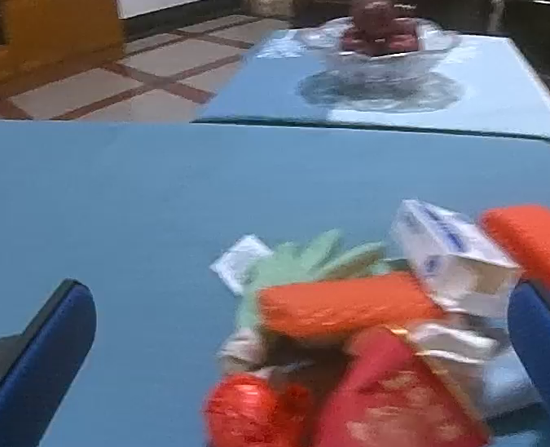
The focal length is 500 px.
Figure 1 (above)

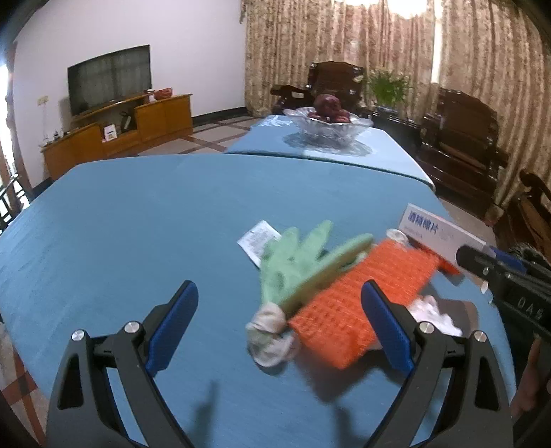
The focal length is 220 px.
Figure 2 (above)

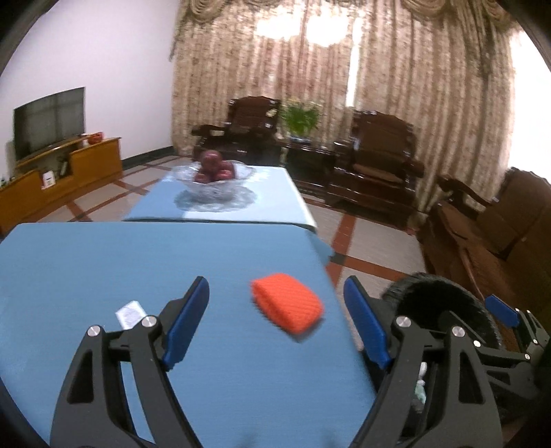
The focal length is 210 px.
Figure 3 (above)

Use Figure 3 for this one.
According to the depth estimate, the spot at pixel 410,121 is 1869mm from the camera.
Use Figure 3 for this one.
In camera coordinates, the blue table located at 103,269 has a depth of 335mm.
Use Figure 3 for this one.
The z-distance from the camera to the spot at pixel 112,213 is 1522mm.
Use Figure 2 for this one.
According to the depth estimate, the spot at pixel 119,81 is 1713mm from the camera.
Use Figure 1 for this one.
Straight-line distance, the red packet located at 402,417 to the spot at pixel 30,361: 224mm.
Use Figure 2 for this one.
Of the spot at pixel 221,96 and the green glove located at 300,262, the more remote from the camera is the spot at pixel 221,96.
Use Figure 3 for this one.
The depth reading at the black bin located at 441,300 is 343mm.
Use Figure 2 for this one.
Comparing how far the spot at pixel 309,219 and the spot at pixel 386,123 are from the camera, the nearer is the spot at pixel 309,219.
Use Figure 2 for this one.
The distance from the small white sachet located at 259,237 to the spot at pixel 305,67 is 3223mm.
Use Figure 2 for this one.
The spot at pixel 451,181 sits 1328mm from the camera.
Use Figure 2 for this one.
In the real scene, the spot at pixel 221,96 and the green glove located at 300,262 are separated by 3822mm, point to point.
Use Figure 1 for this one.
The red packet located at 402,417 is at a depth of 261mm.
